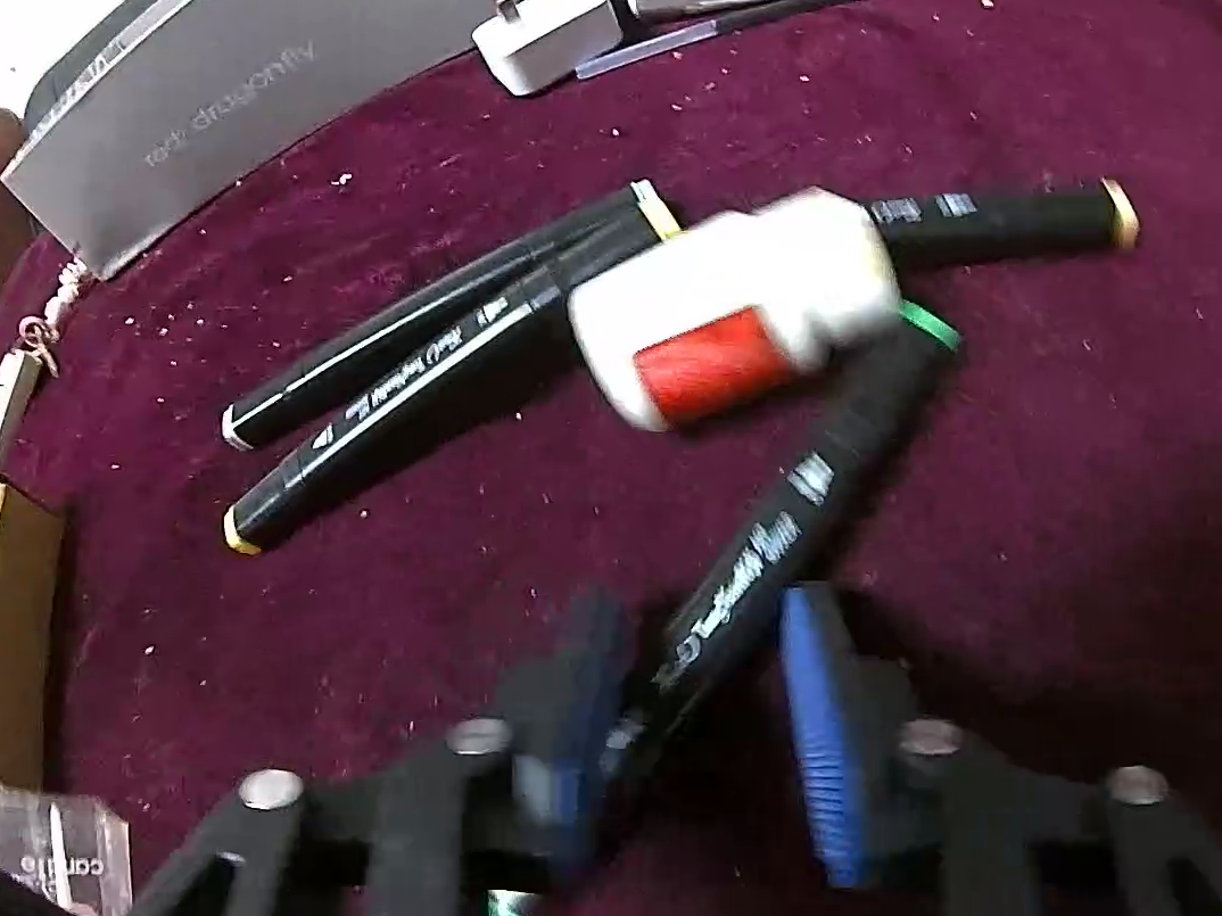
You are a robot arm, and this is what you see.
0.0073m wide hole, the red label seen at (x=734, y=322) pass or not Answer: No
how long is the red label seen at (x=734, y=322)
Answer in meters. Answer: 0.027m
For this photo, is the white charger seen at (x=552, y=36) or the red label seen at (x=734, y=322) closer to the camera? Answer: The red label
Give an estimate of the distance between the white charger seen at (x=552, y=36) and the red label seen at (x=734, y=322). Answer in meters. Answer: 0.162m
